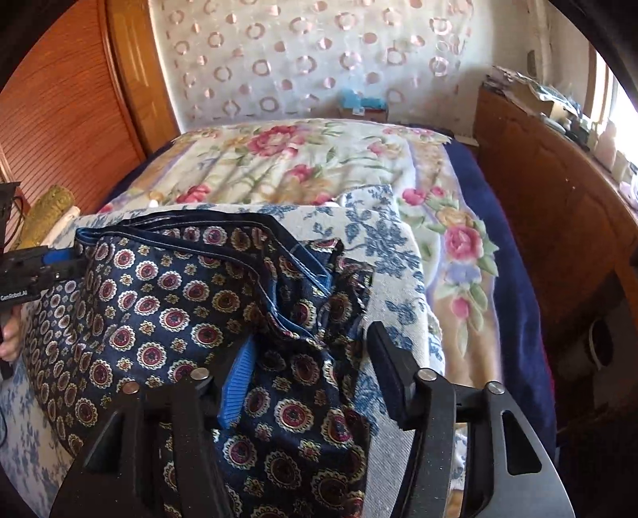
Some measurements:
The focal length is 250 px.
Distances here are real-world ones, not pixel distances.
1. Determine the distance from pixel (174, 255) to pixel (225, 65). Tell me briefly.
The distance from pixel (174, 255) to pixel (225, 65) is 199.3 centimetres.
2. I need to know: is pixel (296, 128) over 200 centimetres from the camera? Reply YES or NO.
NO
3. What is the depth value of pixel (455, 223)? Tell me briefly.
The distance from the camera to pixel (455, 223) is 55.6 centimetres.
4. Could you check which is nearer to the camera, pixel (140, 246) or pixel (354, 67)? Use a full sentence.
Of pixel (140, 246) and pixel (354, 67), nearest the camera position is pixel (140, 246).
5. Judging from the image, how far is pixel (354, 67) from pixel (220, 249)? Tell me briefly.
The straight-line distance between pixel (354, 67) and pixel (220, 249) is 179.4 centimetres.
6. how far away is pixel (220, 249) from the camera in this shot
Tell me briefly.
Pixel (220, 249) appears at a camera distance of 15.6 centimetres.
